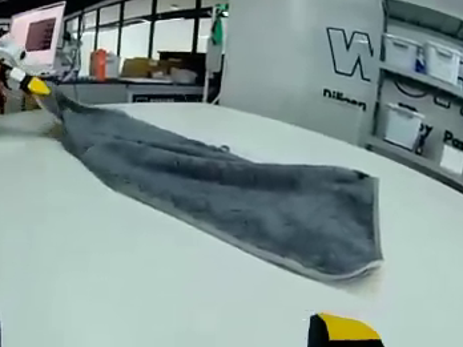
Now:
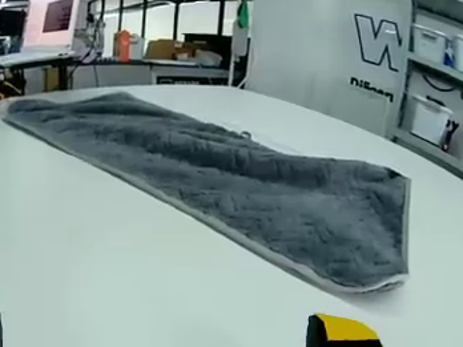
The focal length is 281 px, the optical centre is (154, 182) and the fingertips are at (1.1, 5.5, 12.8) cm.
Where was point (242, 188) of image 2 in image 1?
[225, 194]
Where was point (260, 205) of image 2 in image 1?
[243, 209]
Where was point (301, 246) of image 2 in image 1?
[285, 243]
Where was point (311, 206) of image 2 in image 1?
[289, 208]
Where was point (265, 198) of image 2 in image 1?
[246, 203]
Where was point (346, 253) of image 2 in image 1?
[325, 246]
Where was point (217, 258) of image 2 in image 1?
[210, 255]
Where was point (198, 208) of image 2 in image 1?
[190, 213]
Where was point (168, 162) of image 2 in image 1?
[155, 174]
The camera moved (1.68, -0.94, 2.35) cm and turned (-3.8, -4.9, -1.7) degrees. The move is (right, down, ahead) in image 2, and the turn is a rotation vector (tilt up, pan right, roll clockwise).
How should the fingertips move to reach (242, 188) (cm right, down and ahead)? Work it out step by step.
Same point in image 1: (225, 194)
Lens distortion: too large to triangulate
Depth ≈ 29.3 cm
Right of the camera ≈ 9.6 cm
Down from the camera ≈ 0.6 cm
From the fingertips = (right, down, depth) - fingertips = (9.6, 0.6, 29.3) - (1.1, 5.5, 12.8) = (8.5, -4.9, 16.5) cm
Is that point where the fingertips would close? no
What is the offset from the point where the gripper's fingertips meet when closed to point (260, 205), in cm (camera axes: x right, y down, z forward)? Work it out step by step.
Same point in image 1: (243, 209)
Lens distortion: small
With the camera's turn undone = (243, 209) rotated by (3.8, 4.9, 1.7) degrees = (269, 194)
Shift in y = 194 - 205 = -11 px
Pixels from centre = 194 - 182 = 12 px
Depth = (focal length · move down - pixels from centre · move ahead) / shift = (281 · (-0.94) - 12 · 2.35) / (-11) = (-264.14 - 28.2) / (-11) = -292.34 / (-11) = 26.6 cm
Right of the camera ≈ 10.6 cm
Down from the camera ≈ 2.2 cm
From the fingertips = (right, down, depth) - fingertips = (10.6, 2.2, 26.6) - (1.1, 5.5, 12.8) = (9.5, -3.3, 13.8) cm
Is that point where the fingertips would close? no
